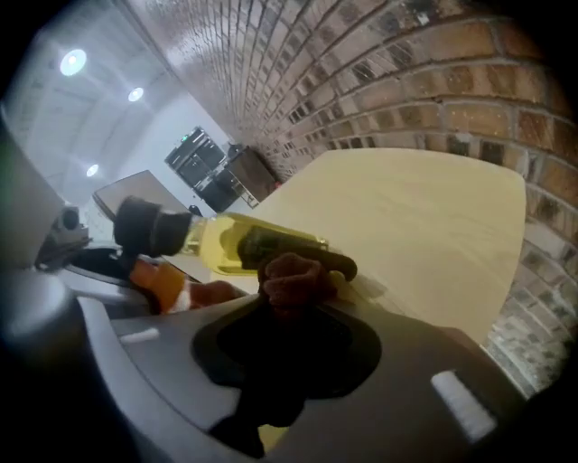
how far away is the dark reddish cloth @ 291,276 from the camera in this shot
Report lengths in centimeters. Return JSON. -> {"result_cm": 9.0}
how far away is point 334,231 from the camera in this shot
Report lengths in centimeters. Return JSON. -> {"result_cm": 21.3}
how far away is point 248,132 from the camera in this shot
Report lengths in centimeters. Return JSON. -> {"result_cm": 140.0}
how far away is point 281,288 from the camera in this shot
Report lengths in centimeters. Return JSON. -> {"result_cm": 8.3}
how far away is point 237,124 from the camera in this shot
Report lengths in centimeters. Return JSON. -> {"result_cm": 153.9}
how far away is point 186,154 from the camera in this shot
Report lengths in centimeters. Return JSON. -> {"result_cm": 380.6}
